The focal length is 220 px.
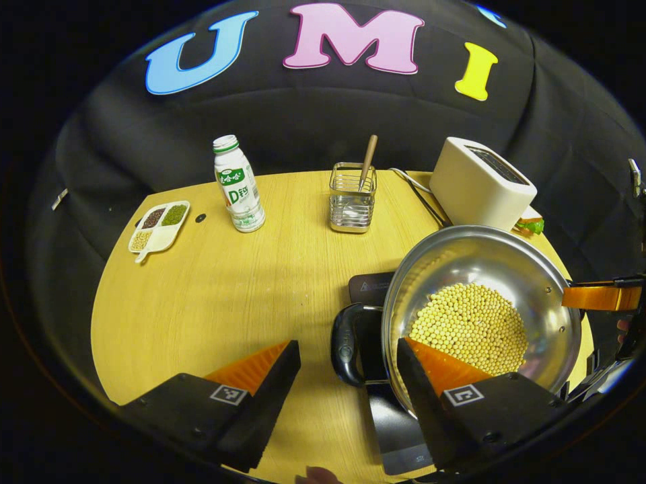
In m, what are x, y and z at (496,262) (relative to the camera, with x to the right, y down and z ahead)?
(0.234, 0.031, 0.221)

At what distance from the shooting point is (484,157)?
0.312 metres

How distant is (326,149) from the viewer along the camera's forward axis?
1.867 feet

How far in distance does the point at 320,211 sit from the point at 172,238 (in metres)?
0.324

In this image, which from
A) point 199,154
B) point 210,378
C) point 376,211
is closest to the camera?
point 210,378

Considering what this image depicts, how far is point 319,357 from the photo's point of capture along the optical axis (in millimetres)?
238

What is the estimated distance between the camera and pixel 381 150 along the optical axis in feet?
1.927

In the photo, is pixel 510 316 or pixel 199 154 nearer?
pixel 510 316

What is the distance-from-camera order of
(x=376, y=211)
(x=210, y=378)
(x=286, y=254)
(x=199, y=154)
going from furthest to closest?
(x=199, y=154) → (x=376, y=211) → (x=286, y=254) → (x=210, y=378)

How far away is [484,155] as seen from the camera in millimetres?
321

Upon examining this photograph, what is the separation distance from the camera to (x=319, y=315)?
28.0 cm

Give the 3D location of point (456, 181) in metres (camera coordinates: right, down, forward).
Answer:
(0.258, -0.138, 0.350)

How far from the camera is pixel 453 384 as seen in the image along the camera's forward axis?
6.8 centimetres

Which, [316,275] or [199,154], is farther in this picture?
[199,154]

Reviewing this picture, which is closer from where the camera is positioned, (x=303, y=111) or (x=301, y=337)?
(x=301, y=337)

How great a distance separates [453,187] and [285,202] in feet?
1.173

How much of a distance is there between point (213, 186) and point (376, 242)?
1.554ft

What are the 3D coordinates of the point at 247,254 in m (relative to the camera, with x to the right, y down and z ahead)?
(-0.133, 0.024, 0.364)

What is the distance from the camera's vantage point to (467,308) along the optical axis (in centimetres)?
21.3

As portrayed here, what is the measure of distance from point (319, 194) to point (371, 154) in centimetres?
16.9

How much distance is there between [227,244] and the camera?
15.03 inches

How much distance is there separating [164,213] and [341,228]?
435 millimetres

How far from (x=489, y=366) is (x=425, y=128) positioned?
685mm
